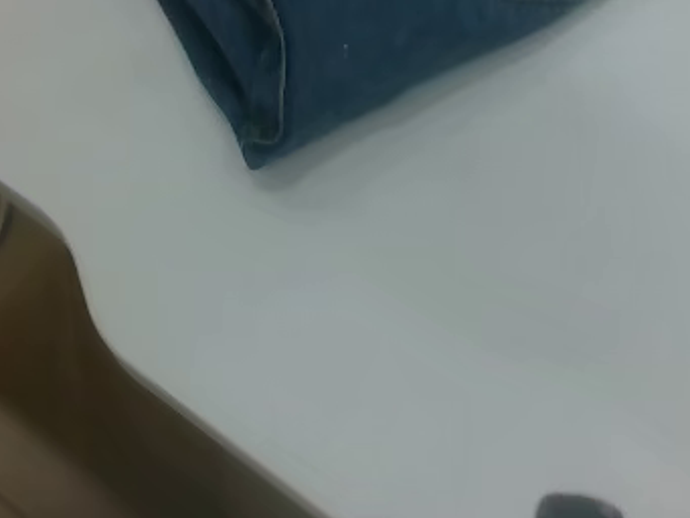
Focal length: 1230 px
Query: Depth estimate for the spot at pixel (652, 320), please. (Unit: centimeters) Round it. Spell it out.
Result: forty centimetres
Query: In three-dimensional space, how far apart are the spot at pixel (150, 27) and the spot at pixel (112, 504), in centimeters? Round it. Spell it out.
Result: seventy-eight centimetres
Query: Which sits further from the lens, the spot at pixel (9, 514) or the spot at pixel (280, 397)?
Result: the spot at pixel (9, 514)
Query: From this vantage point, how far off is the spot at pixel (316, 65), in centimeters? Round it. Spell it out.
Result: forty-three centimetres
